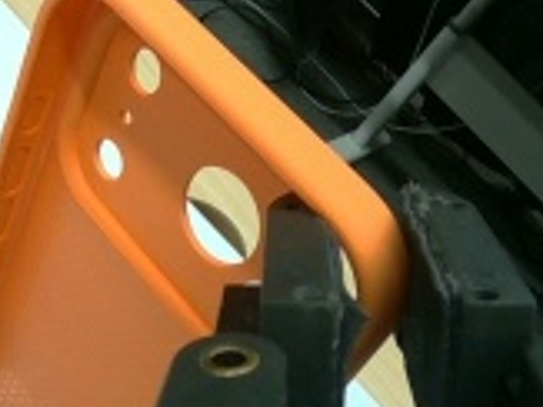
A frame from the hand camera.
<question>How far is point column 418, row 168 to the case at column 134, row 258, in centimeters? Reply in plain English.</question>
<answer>Measured in 3D, the distance from point column 418, row 168 to the case at column 134, row 258 is 178.6 cm.</answer>
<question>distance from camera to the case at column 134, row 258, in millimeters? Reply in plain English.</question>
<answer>The camera sees the case at column 134, row 258 at a depth of 116 mm.</answer>
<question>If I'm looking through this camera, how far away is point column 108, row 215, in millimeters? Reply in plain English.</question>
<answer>Along the camera's viewing axis, point column 108, row 215 is 119 mm out.</answer>
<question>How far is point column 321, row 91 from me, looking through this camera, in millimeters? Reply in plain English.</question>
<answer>From where the picture was taken, point column 321, row 91 is about 1850 mm away.</answer>
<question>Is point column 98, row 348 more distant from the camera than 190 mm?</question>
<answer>No</answer>
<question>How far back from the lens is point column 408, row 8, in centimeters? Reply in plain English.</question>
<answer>From the lens, point column 408, row 8 is about 184.8 cm away.</answer>
